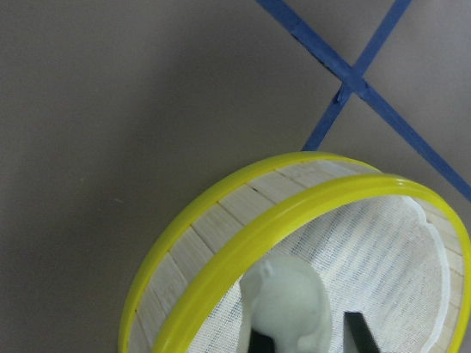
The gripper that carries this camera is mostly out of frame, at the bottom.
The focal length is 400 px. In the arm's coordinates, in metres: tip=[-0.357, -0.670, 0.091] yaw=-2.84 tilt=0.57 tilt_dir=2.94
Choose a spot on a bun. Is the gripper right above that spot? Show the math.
Bun: at (284, 309)
Where the gripper would land: (308, 337)
Gap right in the picture ≈ -0.012 m
Gap up in the picture ≈ 0.018 m
Picture right, in the arm's axes = (cos(yaw), sin(yaw)) = (cos(-2.84), sin(-2.84)) = (-0.955, -0.297)
Picture up, in the arm's axes = (-sin(yaw), cos(yaw)) = (0.297, -0.955)
Move = gap right × picture right + gap up × picture up = -0.012 × (-0.955, -0.297) + 0.018 × (0.297, -0.955) = (0.017, -0.014) m
Goal = tip + move = (-0.357, -0.670) + (0.017, -0.014) = (-0.340, -0.684) m
Distance to move = √(0.017² + (-0.014)²) = 0.022 m
Lined up (within 0.02 m)? 0.022 ≥ 0.02, so no
